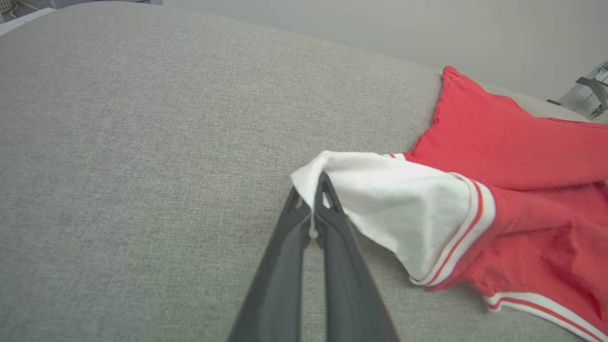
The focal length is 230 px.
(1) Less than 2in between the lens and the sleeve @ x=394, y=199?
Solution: nope
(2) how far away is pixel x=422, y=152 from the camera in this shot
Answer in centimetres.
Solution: around 22.3cm
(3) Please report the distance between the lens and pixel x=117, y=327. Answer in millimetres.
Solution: around 108mm
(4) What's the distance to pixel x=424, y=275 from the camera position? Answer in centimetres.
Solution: around 14.3cm
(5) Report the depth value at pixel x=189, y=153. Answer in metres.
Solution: around 0.171m
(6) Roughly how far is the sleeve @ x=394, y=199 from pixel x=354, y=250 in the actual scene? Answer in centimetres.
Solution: around 6.7cm
